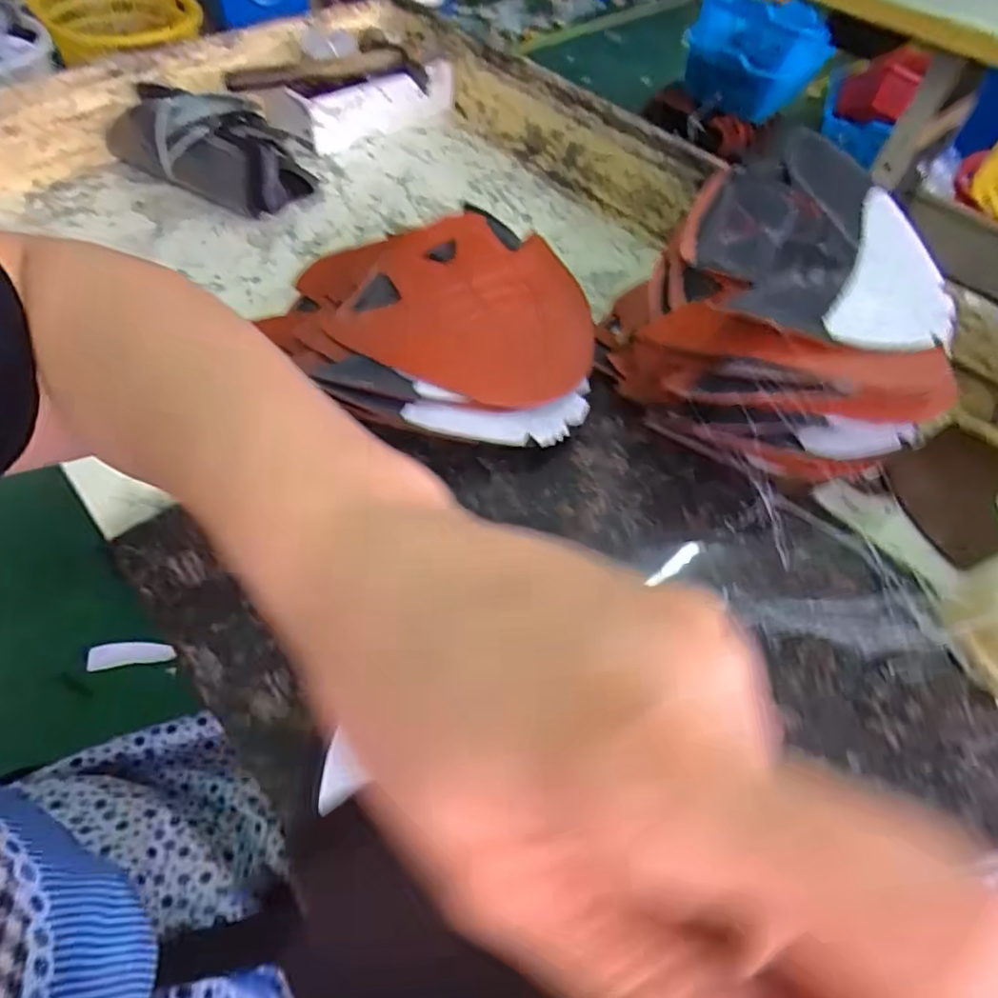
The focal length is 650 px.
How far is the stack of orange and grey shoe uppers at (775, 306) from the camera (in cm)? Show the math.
Opposite edges: (710, 176), (947, 413)
Actual size ≈ 23.7 cm
Size in the image = sqrt((947 - 710)^2 + (413 - 176)^2) = 335 px
Depth = focal length * actual size / size in the image = 650 * 23.7 / 335 = 46.0 cm
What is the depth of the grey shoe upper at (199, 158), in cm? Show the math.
Opposite edges: (127, 109), (315, 190)
Actual size ≈ 19.4 cm
Size in the image = sqrt((315 - 127)^2 + (190 - 109)^2) = 205 px
Depth = focal length * actual size / size in the image = 650 * 19.4 / 205 = 61.5 cm
